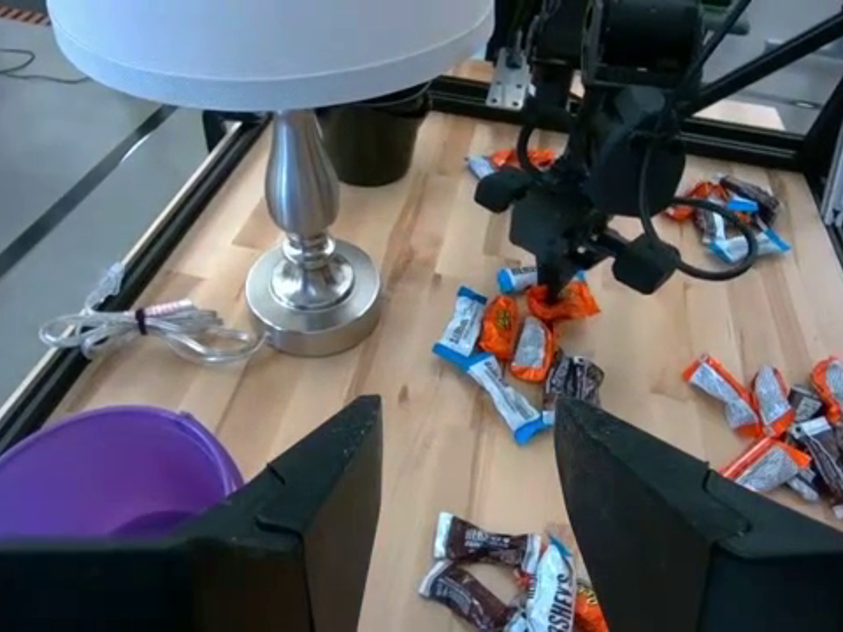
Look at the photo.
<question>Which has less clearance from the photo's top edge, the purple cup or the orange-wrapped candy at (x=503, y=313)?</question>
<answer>the orange-wrapped candy</answer>
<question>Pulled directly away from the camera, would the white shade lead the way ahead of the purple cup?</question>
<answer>no</answer>
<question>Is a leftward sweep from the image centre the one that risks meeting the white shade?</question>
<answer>yes</answer>
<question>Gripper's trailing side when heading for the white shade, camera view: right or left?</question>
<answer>right</answer>
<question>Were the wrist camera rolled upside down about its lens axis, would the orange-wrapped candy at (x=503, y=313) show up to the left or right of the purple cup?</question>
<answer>left</answer>
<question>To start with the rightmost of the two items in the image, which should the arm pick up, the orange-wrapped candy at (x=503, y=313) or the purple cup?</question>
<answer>the orange-wrapped candy</answer>
